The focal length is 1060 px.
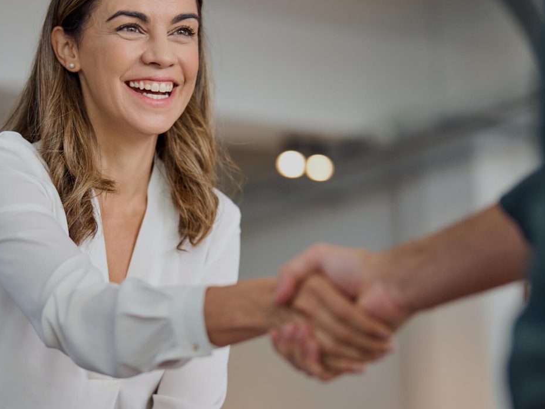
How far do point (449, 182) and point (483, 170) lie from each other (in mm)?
221

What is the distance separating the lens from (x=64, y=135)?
183 centimetres

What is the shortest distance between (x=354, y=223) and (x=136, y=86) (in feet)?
14.3

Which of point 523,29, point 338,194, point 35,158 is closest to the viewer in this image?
point 35,158

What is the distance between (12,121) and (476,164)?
154 inches

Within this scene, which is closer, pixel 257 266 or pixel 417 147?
pixel 417 147

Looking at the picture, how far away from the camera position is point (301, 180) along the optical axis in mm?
5995

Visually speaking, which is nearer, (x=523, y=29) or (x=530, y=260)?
(x=530, y=260)

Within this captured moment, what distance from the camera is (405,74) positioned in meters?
5.50

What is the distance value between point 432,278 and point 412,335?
4.81 meters

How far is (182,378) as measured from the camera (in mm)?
1732

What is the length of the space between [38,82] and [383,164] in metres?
3.94

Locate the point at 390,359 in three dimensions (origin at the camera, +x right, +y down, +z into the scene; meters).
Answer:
(0.64, 0.84, 5.84)

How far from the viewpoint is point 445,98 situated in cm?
517

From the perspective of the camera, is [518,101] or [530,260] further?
[518,101]

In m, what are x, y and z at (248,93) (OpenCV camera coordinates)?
(-0.12, -0.57, 5.42)

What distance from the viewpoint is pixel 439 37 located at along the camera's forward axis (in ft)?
17.0

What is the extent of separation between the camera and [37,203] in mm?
1548

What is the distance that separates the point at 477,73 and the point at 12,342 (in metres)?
3.79

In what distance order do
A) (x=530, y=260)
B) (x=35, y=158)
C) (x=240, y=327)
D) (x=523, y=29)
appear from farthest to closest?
(x=523, y=29) > (x=35, y=158) > (x=240, y=327) > (x=530, y=260)

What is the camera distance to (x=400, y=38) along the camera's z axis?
5.56 meters

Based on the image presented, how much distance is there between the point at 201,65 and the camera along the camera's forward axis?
2108 millimetres

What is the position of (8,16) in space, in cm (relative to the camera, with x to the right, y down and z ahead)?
(-120, -85, 476)
